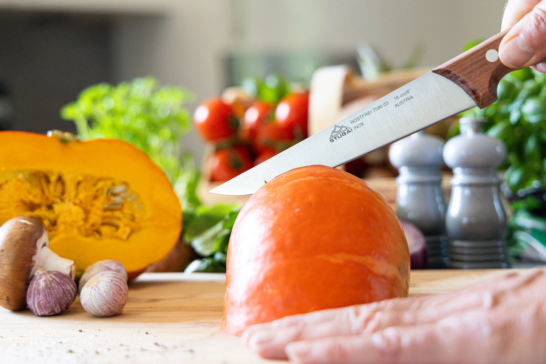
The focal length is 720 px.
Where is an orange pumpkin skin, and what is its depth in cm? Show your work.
Pixel: (311, 249)
Endpoints: (226, 279), (397, 219)
Size in pixels = sqrt((397 - 226)**2 + (279 - 219)**2) = 181 px
True size ~ 10.9 cm
Depth = focal length * true size / size in pixels = 720 * 10.9 / 181 = 43.4 cm
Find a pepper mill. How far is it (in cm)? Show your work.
Pixel: (475, 199)
Endpoints: (471, 117), (478, 267)
Size in pixels = sqrt((478 - 471)**2 + (267 - 117)**2) = 150 px
True size ~ 12.3 cm
Depth = focal length * true size / size in pixels = 720 * 12.3 / 150 = 59.0 cm
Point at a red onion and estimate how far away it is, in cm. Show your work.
Pixel: (415, 245)
Endpoints: (408, 222), (422, 268)
Size in pixels = sqrt((422 - 408)**2 + (268 - 222)**2) = 48 px
True size ~ 4.0 cm
Depth = focal length * true size / size in pixels = 720 * 4.0 / 48 = 60.0 cm
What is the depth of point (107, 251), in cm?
55.0
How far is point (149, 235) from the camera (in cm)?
56.2
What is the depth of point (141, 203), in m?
0.562
